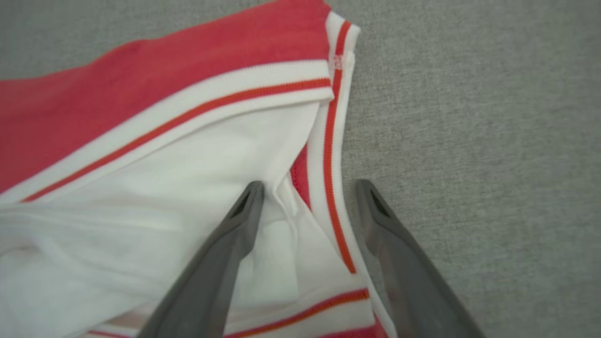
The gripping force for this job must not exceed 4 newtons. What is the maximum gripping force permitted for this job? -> 4 newtons
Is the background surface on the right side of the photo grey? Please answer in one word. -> Yes
The white cloth at pixel (188,188) is how far from the spot at (496,207)? -> 5.0 in
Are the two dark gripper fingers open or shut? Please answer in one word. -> Open
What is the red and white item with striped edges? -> A piece of fabric
